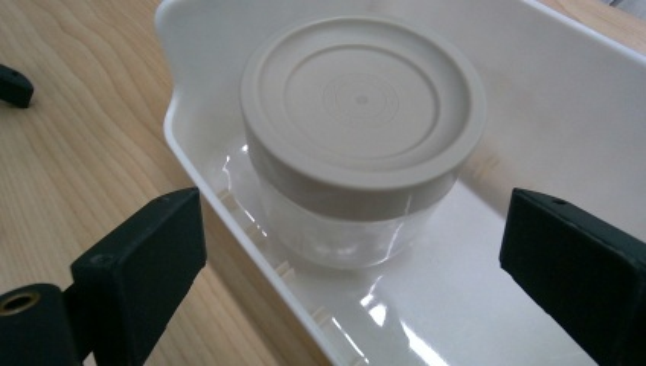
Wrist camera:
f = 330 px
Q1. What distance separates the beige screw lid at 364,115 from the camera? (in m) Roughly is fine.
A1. around 0.11 metres

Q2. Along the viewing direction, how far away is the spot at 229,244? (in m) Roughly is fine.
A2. around 0.17 metres

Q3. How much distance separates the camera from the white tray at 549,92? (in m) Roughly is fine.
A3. around 0.15 metres

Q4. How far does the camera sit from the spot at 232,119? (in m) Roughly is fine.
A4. around 0.18 metres

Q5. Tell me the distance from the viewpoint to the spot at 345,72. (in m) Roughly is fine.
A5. around 0.12 metres

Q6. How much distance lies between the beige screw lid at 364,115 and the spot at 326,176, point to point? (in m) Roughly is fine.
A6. around 0.03 metres

